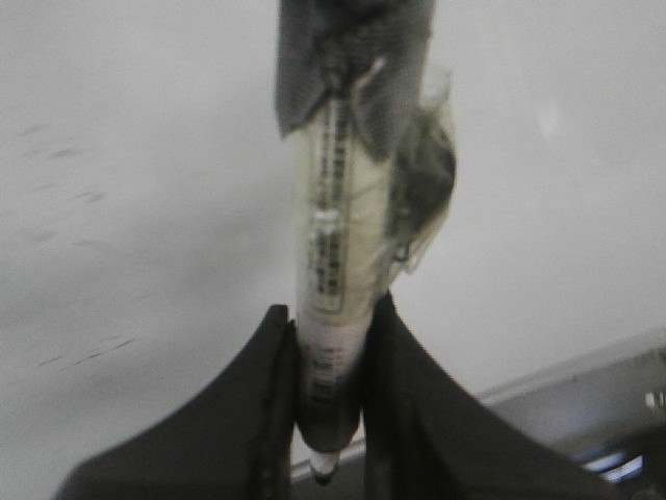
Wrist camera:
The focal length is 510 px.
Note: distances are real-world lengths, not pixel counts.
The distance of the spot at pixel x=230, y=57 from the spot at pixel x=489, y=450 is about 12.8 centimeters.
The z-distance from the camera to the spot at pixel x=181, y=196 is 17.6 centimeters.
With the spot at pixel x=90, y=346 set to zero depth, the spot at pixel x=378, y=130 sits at -13.4 centimeters.
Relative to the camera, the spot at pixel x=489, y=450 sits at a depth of 6.5 centimeters.
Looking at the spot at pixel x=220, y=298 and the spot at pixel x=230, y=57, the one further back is the spot at pixel x=220, y=298.
